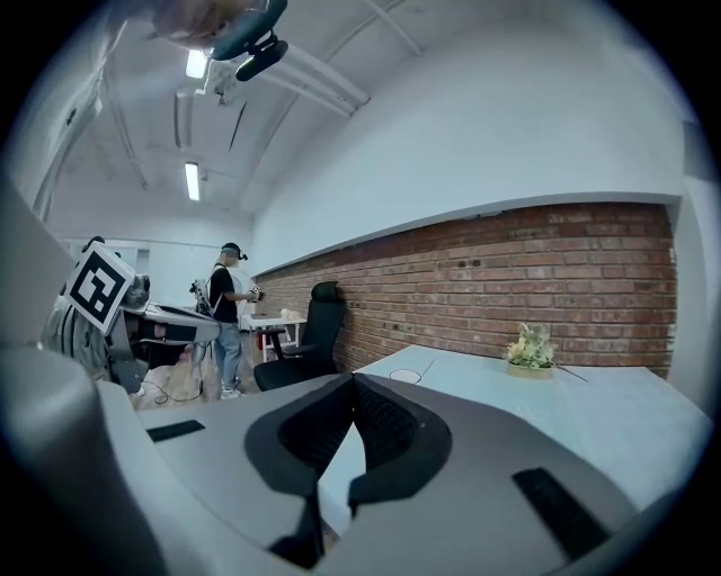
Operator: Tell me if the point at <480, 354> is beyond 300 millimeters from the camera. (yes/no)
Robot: yes
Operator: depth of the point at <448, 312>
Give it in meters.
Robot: 0.800 meters
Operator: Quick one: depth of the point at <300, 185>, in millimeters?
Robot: 1850 millimeters
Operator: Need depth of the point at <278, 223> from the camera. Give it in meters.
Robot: 2.306 meters
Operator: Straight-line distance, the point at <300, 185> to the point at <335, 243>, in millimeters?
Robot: 1222 millimeters
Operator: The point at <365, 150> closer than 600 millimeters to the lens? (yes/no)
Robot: no
